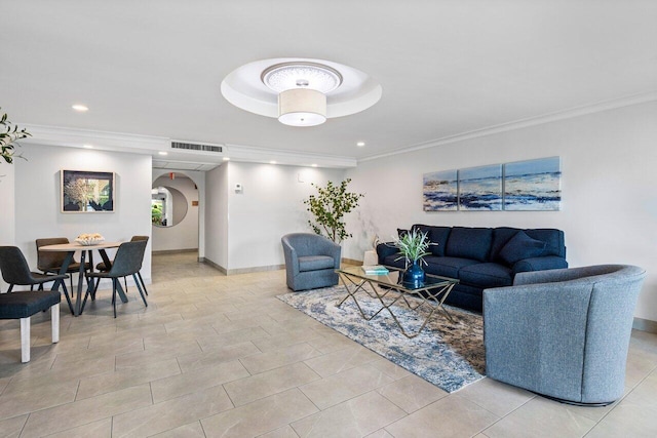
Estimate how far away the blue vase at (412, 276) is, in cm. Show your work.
Edges: (414, 261), (414, 289)
Physical size: about 29.0 cm
Apparent size = 289 - 261 = 28 px
Focal length: about 330 px
Depth = focal length * physical size / apparent size = 330 * 29.0 / 28 = 341.8 cm
